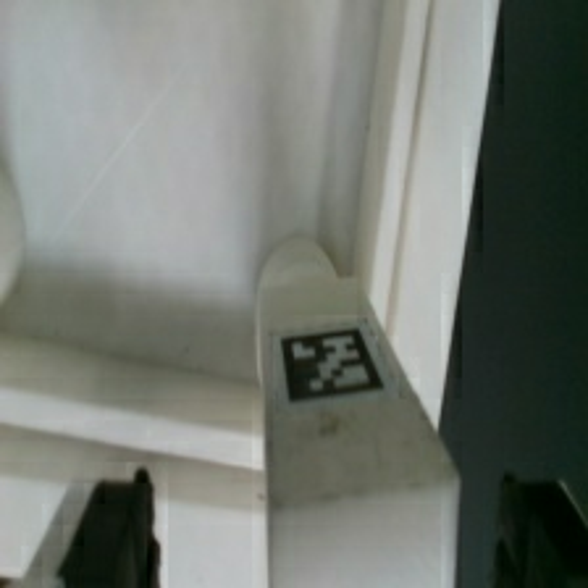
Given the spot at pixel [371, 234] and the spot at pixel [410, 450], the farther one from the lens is the spot at pixel [371, 234].
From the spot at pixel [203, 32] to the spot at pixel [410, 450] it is eleven centimetres.
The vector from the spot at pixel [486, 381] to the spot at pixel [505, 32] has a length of eight centimetres.
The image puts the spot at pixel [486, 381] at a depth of eighteen centimetres.
